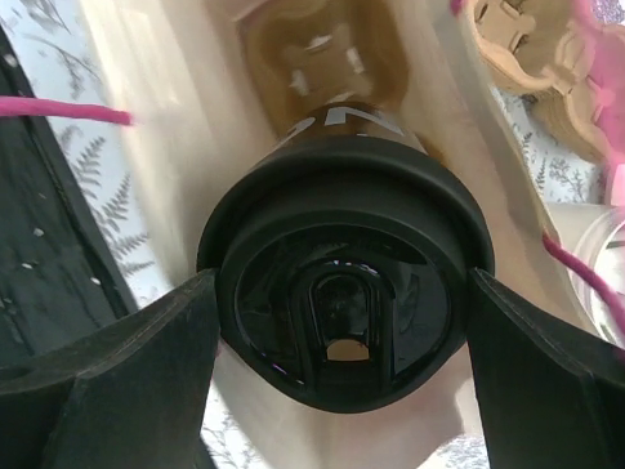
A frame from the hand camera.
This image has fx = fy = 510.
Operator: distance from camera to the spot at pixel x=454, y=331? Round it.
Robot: 14 centimetres.
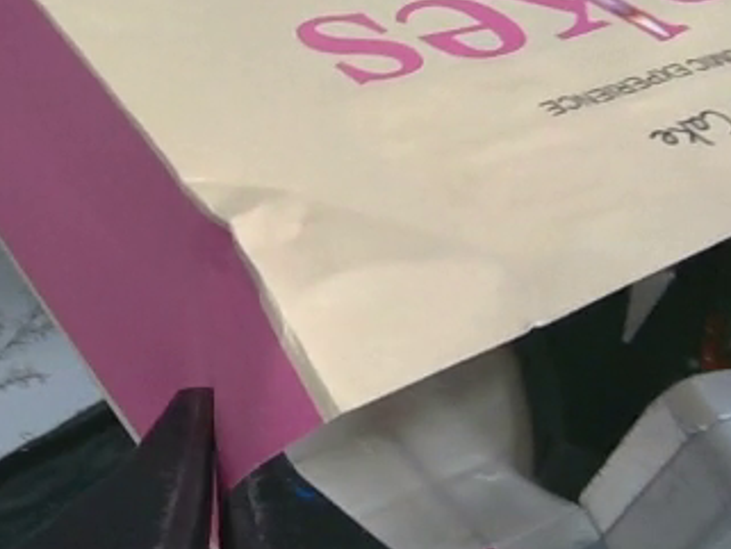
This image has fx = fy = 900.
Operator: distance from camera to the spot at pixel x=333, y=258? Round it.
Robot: 11 centimetres.
